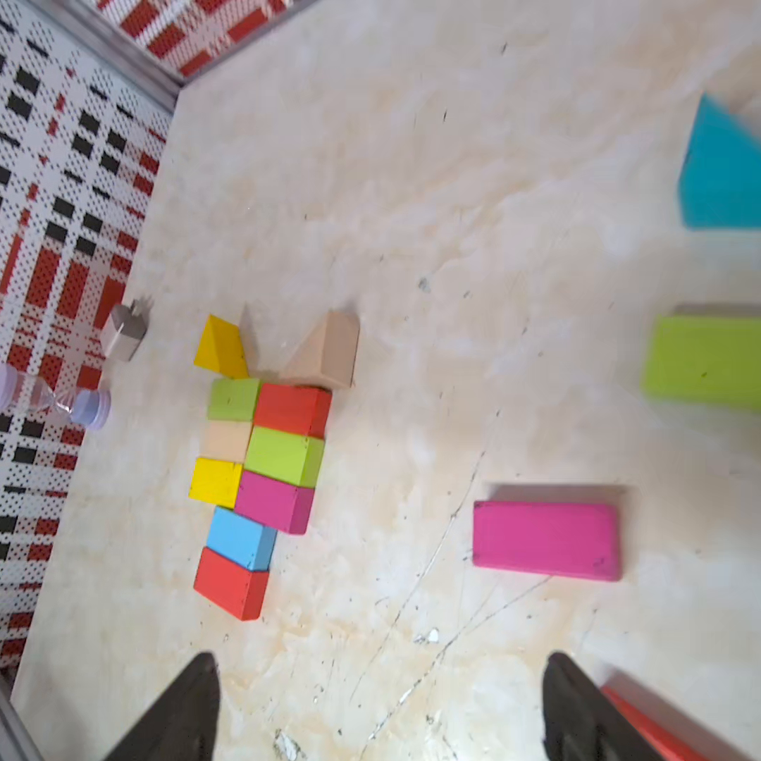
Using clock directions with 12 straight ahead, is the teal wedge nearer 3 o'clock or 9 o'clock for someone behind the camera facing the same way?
3 o'clock
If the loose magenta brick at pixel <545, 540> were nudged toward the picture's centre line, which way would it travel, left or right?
Left
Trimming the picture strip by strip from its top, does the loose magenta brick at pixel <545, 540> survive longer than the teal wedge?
Yes
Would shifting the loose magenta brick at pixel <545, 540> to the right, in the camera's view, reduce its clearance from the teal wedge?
Yes
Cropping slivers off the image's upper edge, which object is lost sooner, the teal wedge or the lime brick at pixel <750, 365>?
The teal wedge
